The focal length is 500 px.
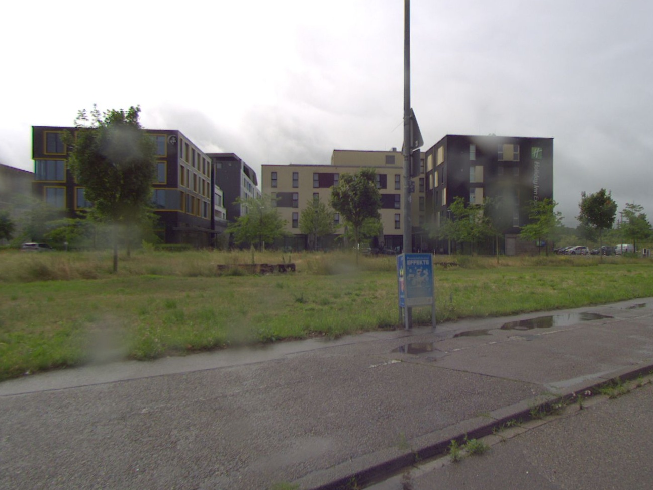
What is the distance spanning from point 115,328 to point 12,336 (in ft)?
4.39

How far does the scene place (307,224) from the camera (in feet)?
203

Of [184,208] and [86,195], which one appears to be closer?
[86,195]

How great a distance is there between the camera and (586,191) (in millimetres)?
39829

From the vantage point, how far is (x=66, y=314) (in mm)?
9887

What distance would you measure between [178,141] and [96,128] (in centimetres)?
4967

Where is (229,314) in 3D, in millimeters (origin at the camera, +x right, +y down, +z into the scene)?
(-1818, 1260, 9605)

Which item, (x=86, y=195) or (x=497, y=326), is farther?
(x=86, y=195)

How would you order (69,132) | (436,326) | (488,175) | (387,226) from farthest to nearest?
(387,226) → (488,175) → (69,132) → (436,326)

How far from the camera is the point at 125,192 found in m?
20.3

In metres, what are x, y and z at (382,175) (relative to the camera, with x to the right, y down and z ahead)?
(8.87, -10.40, 77.65)

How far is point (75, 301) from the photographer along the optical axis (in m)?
12.0

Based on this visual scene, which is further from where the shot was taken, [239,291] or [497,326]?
[239,291]

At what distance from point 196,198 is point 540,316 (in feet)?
244

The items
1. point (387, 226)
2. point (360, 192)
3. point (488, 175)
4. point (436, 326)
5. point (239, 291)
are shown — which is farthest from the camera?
point (387, 226)

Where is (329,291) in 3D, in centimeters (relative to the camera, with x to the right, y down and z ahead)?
(11, 125, 1403)

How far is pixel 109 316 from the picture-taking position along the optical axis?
9600 mm

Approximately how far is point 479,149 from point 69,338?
6768 centimetres

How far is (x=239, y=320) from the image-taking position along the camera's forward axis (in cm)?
873

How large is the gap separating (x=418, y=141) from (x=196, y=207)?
75.0 m

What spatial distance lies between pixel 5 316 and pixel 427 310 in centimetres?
763

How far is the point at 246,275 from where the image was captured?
21.9m

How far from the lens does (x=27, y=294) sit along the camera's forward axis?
1400cm
